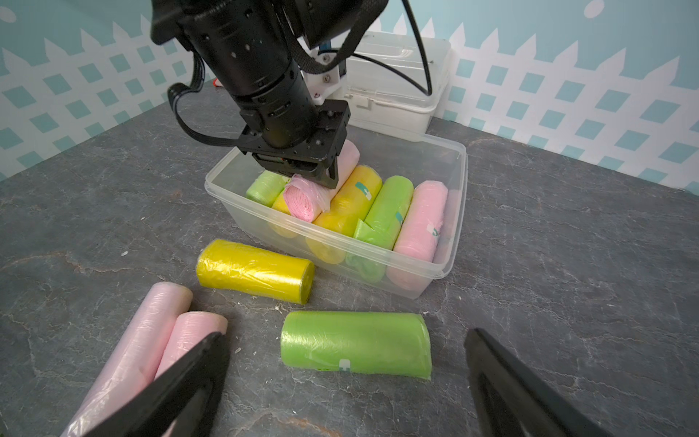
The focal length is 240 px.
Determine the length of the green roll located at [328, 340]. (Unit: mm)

142 mm

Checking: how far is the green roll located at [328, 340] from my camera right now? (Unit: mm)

233 mm

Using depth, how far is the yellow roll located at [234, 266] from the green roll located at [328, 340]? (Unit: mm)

132 mm

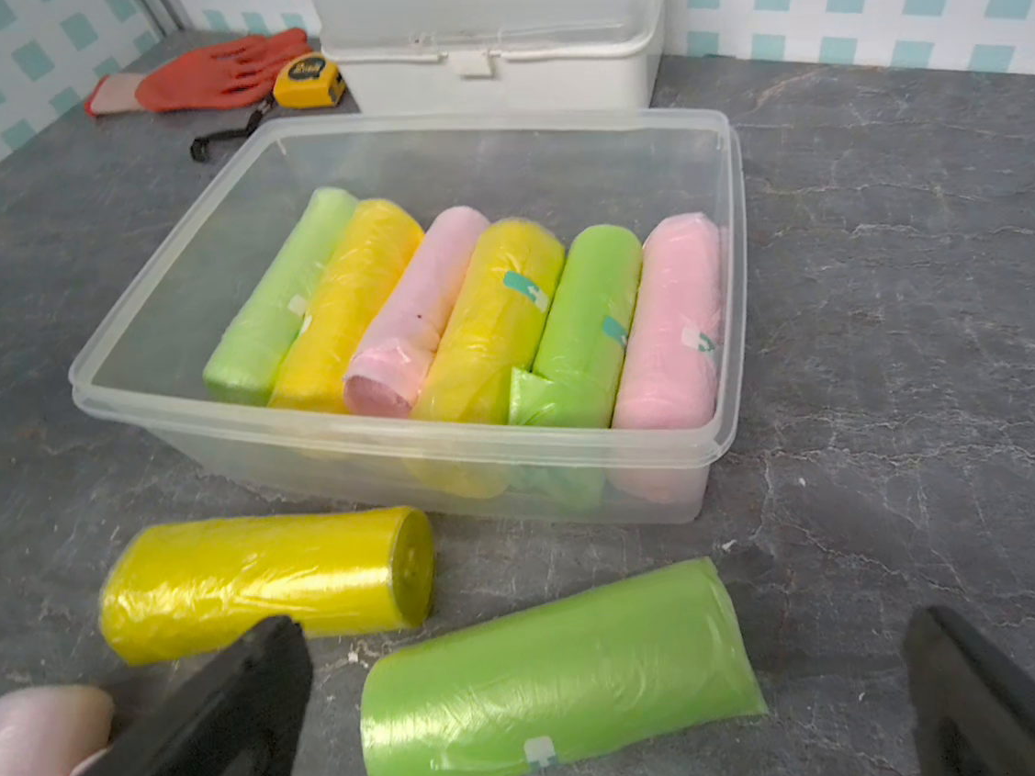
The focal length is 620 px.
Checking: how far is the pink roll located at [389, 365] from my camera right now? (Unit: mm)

309 mm

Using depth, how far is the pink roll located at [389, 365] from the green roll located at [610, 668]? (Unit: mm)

167 mm

